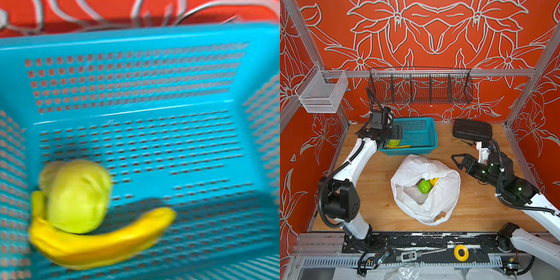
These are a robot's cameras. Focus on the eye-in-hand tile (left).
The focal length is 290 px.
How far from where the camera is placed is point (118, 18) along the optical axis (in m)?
0.401

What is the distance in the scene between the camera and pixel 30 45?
0.281 m

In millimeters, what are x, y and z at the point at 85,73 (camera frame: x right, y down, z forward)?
(-60, -69, 319)

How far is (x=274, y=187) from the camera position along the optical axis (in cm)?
34.9

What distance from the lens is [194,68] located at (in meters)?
0.350

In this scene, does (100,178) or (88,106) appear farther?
(88,106)

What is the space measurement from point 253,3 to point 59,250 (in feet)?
1.302

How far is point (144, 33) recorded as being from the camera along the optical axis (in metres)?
0.306

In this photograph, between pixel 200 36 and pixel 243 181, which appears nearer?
pixel 200 36

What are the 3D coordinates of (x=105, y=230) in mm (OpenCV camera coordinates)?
(-39, 95, 319)

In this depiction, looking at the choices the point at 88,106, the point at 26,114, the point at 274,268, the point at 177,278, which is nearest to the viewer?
the point at 274,268

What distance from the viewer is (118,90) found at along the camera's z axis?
350 mm

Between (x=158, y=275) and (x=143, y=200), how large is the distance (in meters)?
0.079

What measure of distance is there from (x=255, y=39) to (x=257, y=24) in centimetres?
1.6

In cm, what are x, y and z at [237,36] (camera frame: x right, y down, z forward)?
(10.9, -10.9, 32.8)

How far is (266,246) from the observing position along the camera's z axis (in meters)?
0.336

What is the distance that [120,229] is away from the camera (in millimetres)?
297

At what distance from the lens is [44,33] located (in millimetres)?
400

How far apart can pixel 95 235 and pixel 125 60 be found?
0.178 meters

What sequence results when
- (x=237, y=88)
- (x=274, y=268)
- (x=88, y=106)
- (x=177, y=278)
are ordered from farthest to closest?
1. (x=237, y=88)
2. (x=88, y=106)
3. (x=177, y=278)
4. (x=274, y=268)

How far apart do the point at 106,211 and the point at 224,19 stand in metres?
0.313

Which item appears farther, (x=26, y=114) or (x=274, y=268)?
(x=26, y=114)

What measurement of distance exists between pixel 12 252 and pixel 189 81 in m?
0.266
